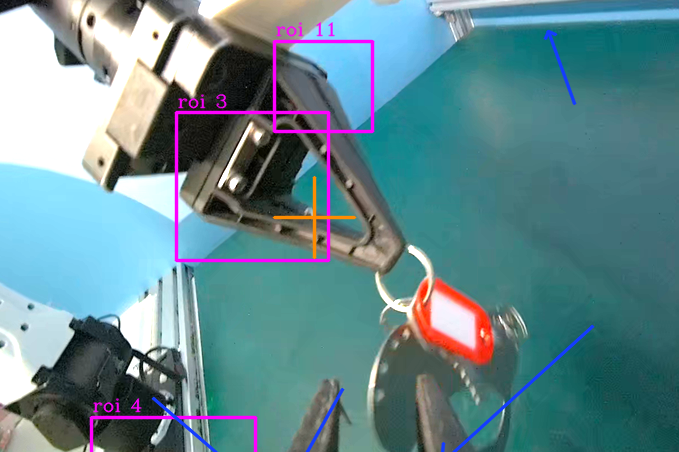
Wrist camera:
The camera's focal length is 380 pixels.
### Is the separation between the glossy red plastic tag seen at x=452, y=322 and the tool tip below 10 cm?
yes

